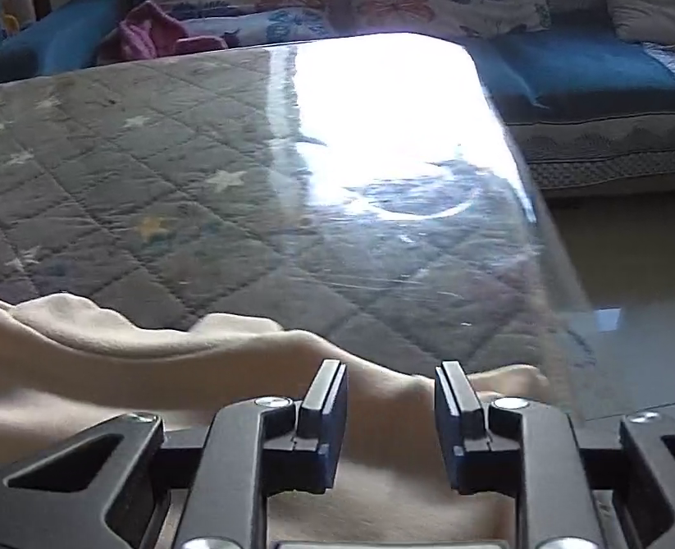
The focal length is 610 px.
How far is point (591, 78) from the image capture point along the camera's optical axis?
1357 mm

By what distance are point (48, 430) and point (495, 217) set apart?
0.785ft

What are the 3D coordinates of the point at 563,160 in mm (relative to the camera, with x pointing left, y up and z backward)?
(-544, 271, -1387)

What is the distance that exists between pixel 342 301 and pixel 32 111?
42.3cm

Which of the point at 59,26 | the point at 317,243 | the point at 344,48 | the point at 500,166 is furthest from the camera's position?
the point at 59,26

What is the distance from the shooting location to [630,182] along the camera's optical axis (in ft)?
4.629

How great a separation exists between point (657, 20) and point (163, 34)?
4.833ft

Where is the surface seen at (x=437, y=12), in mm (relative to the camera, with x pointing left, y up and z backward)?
(-287, 770, -1672)

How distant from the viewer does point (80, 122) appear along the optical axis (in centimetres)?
48.2

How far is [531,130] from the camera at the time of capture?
1.347 meters

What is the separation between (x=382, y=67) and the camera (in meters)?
0.515

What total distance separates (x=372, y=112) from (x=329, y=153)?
0.230ft

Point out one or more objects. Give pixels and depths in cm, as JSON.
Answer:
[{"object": "blue sofa", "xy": [636, 71], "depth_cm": 137.5}, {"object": "garment", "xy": [4, 383], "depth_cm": 18.8}]

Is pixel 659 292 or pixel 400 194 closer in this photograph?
pixel 400 194

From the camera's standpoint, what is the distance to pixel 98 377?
18.6cm

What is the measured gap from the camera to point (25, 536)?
0.059 meters

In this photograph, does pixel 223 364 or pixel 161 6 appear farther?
pixel 161 6

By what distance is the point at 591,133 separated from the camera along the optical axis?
1342mm
